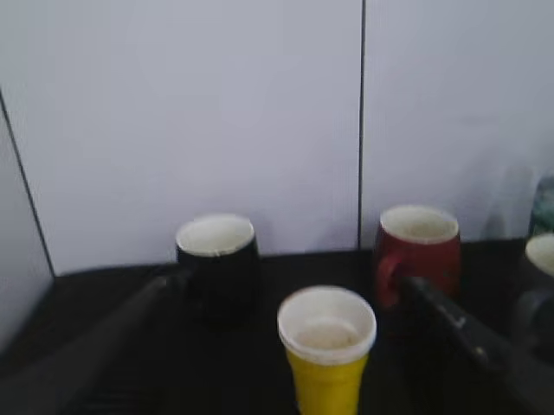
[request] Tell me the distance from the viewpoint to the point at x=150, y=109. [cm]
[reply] 50 cm
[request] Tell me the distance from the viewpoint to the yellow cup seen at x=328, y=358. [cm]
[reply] 28 cm
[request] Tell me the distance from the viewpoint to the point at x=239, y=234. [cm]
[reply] 48 cm
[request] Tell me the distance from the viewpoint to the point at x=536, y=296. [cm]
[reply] 35 cm
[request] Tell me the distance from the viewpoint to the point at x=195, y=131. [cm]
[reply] 51 cm
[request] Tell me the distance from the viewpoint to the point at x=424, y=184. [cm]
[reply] 55 cm
